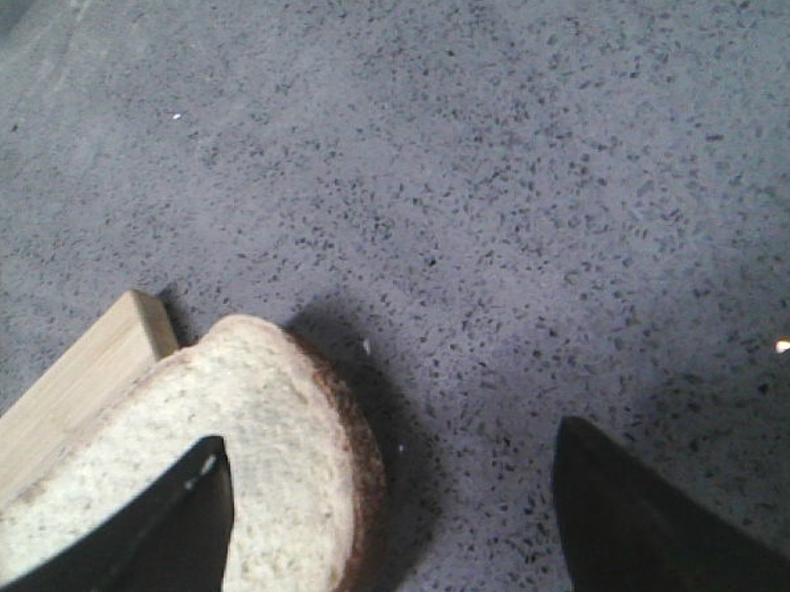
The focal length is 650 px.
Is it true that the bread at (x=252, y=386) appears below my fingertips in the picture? no
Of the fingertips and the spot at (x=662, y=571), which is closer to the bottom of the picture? the spot at (x=662, y=571)
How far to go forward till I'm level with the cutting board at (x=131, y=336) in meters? about 0.138 m
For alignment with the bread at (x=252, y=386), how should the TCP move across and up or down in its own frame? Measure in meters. left by 0.044 m, then down by 0.023 m
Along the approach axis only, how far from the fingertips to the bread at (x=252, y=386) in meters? about 0.076 m
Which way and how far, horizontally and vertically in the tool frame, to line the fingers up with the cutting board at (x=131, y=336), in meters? left by 0.104 m, then down by 0.034 m
